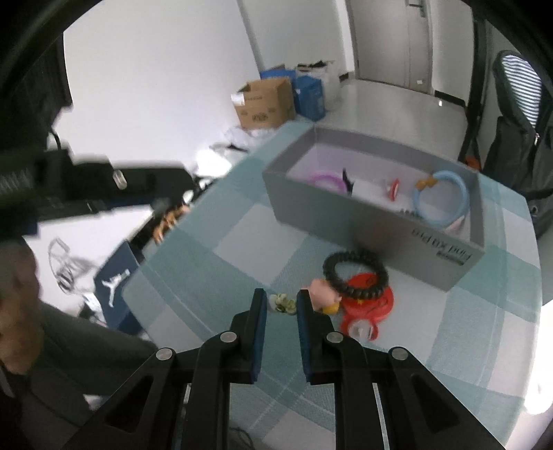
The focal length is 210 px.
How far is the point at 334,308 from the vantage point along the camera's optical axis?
0.148 m

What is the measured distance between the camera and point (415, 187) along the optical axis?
0.583 feet

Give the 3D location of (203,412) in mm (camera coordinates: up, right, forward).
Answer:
(-47, -21, 41)

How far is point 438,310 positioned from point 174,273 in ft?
0.827

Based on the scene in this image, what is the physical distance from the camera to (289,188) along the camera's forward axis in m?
0.166

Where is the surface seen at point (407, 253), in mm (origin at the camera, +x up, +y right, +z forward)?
(-10, 93, 138)

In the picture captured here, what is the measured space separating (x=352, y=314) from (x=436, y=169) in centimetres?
15.7

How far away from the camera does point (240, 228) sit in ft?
0.724

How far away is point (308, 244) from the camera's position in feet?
0.639

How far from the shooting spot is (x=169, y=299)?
186 mm

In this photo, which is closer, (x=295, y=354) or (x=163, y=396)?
(x=163, y=396)

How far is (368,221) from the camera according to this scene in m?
0.140

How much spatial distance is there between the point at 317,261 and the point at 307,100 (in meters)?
1.174

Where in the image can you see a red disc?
[372,306]

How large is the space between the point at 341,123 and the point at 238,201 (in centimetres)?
119.0

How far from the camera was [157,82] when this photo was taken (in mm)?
603

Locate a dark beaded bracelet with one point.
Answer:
(356, 273)

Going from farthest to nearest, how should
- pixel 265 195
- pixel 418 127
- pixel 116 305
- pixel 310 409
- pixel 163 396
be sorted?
1. pixel 418 127
2. pixel 116 305
3. pixel 265 195
4. pixel 310 409
5. pixel 163 396

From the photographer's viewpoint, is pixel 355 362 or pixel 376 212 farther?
pixel 376 212
